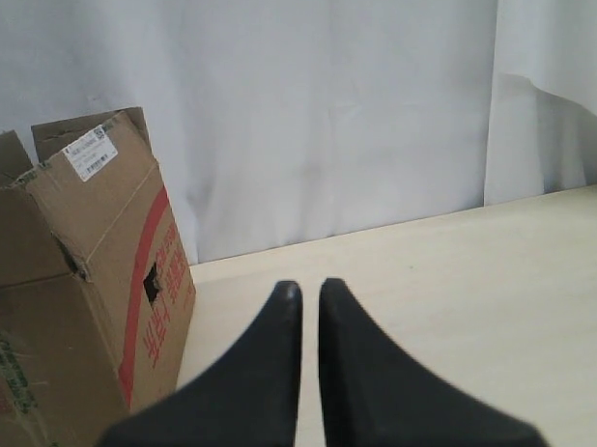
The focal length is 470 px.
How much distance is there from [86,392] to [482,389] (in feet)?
1.021

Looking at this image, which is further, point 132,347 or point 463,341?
point 463,341

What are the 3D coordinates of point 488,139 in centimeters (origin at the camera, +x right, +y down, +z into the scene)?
(28.2, -12.5, 71.1)

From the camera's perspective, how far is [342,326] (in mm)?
92

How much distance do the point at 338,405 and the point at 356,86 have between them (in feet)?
1.962

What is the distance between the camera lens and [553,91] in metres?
0.678

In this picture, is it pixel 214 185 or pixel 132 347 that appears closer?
pixel 132 347

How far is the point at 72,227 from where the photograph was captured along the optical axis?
300 mm

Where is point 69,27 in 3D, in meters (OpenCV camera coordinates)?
(-0.257, -0.220, 0.530)

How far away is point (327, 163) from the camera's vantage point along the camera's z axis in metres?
0.675

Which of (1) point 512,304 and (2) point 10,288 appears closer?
(2) point 10,288

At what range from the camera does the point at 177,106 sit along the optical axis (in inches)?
23.47

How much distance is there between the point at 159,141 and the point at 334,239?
0.945 ft

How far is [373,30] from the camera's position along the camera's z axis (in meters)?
0.606

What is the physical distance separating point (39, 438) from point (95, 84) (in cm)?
39.1

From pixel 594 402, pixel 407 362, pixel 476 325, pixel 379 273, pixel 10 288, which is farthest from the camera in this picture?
pixel 379 273

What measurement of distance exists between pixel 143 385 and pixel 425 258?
0.393 metres

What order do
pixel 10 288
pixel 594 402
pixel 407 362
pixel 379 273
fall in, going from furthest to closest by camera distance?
pixel 379 273, pixel 594 402, pixel 10 288, pixel 407 362

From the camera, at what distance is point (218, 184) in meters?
0.654

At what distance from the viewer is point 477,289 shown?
1.799ft

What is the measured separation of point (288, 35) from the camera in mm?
585

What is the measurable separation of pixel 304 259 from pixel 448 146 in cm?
27.1

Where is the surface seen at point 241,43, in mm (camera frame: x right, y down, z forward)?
(-70, -220, 578)
